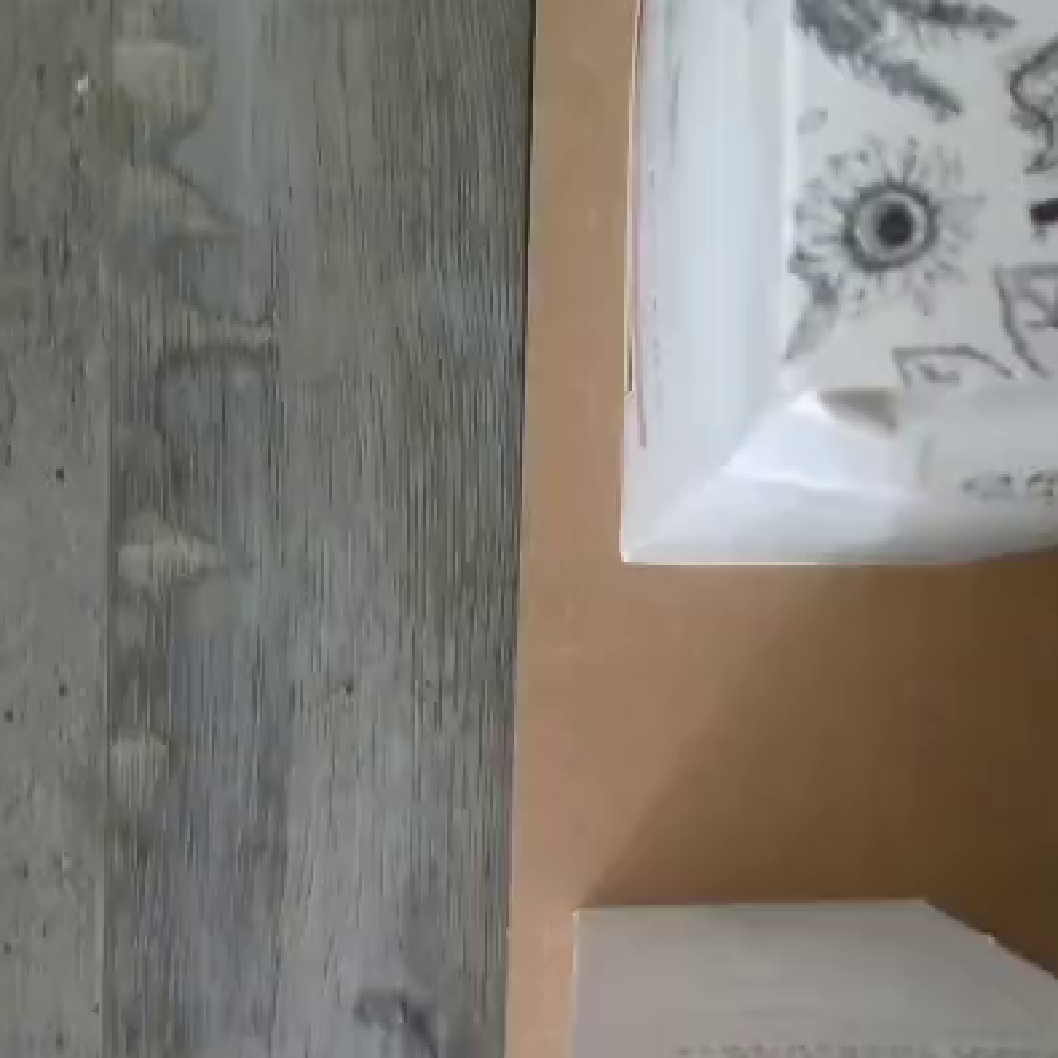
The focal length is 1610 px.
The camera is 375 millimeters above the floor.
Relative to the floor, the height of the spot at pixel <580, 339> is 72 millimeters.
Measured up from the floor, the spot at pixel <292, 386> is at 0 millimeters.
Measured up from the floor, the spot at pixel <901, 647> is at 75 millimeters.
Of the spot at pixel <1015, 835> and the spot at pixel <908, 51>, the spot at pixel <1015, 835> is lower.
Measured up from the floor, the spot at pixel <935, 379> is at 258 millimeters.
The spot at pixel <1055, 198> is 260 millimeters above the floor.
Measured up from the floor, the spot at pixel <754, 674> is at 74 millimeters.
